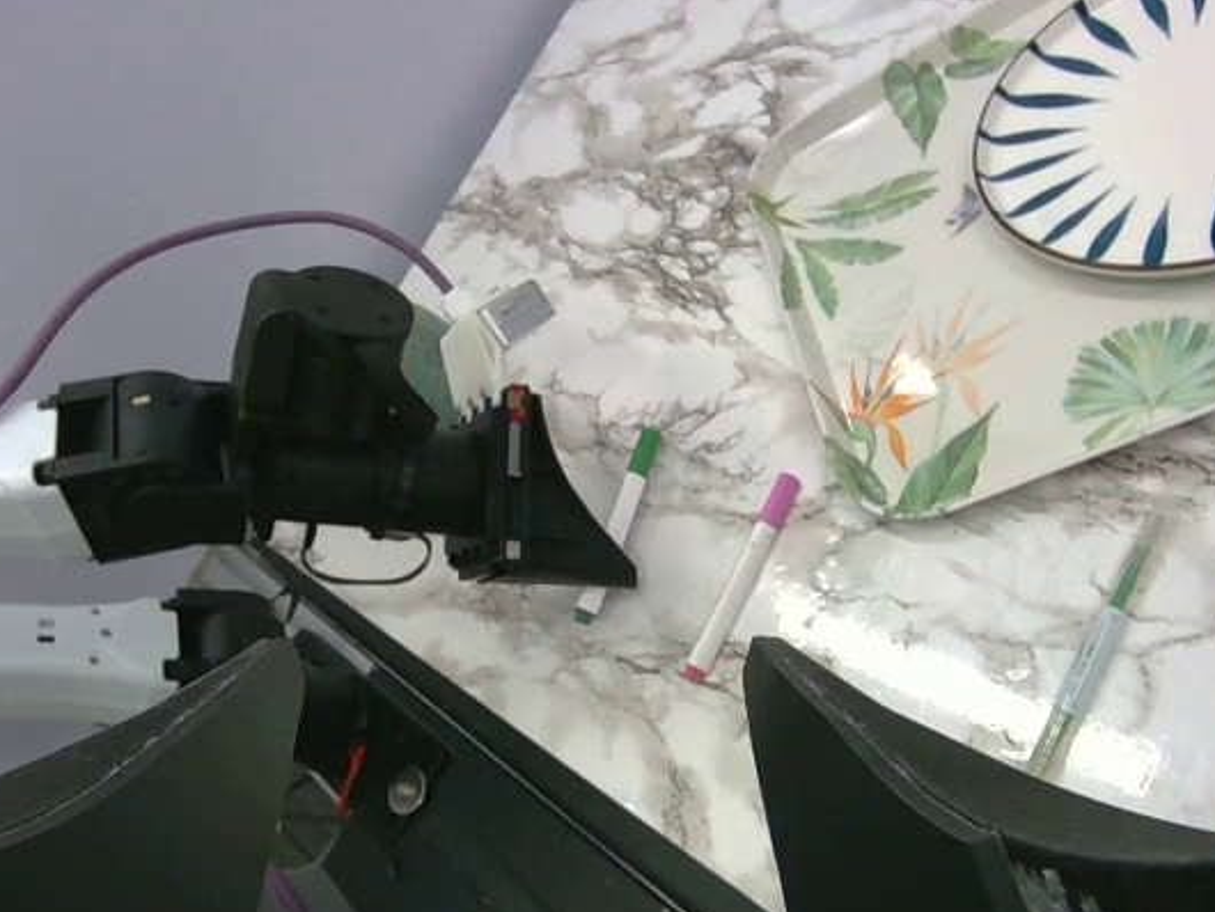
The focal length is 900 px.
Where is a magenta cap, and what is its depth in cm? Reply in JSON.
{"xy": [787, 484], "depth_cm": 48.7}
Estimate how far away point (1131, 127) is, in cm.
44.0
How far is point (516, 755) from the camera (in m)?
0.53
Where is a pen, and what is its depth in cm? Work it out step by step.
Position in the image: (746, 574)
Endpoints: (692, 682), (793, 476)
Apparent size = √((793 - 692)² + (682 - 476)²) = 229 px
Actual size ≈ 12.4 cm
Depth = focal length · actual size / apparent size = 900 · 12.4 / 229 = 48.7 cm
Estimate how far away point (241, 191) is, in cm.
73.3
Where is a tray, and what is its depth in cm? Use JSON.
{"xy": [975, 367], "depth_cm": 45.1}
